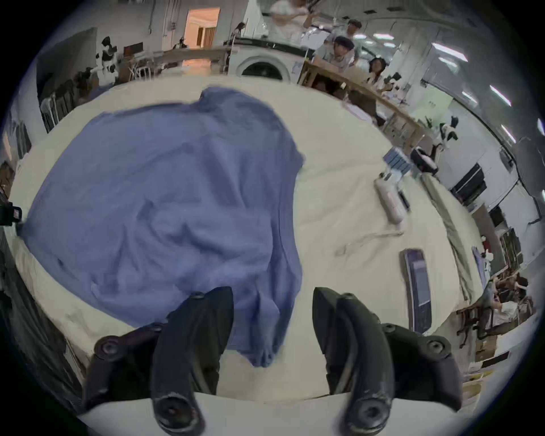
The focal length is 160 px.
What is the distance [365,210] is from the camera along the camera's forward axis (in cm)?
25.9

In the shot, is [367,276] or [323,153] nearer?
[367,276]

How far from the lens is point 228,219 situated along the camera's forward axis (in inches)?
7.02

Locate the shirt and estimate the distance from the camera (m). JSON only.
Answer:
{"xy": [153, 191], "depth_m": 0.173}

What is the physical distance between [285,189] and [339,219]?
95mm

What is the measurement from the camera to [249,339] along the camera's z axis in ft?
0.406

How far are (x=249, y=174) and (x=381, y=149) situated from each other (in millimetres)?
546

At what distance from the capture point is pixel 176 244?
15.1cm

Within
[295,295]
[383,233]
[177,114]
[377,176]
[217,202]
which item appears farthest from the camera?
[377,176]

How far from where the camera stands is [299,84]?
1070mm

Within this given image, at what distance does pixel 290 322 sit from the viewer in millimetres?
146

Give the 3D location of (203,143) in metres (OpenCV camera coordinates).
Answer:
(-0.112, -0.122, 0.231)

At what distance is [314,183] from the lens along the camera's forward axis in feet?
0.854

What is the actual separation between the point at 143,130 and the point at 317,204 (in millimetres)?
380

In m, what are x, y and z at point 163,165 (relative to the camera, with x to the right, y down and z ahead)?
(-0.163, -0.079, 0.197)

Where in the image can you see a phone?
(416, 291)

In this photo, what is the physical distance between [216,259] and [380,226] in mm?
268

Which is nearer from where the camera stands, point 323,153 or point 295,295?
point 295,295

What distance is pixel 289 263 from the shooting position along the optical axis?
167 mm
